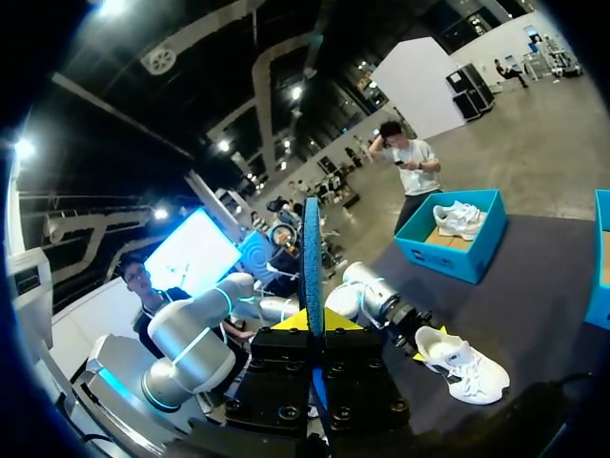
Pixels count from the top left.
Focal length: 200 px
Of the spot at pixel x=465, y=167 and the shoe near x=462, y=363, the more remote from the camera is the spot at pixel x=465, y=167.
